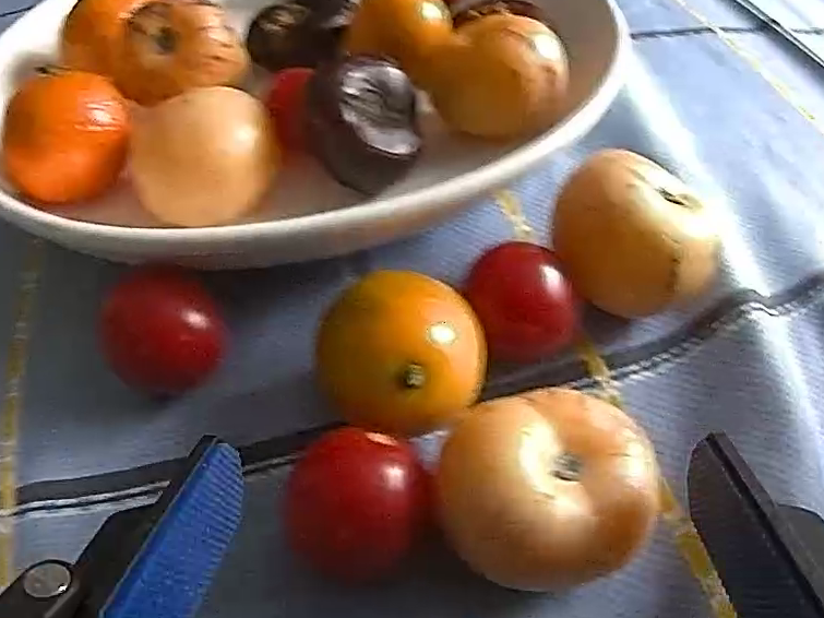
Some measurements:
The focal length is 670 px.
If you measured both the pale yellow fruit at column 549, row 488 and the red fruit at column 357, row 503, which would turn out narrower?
red fruit
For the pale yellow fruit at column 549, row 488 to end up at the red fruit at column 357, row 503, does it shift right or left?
left
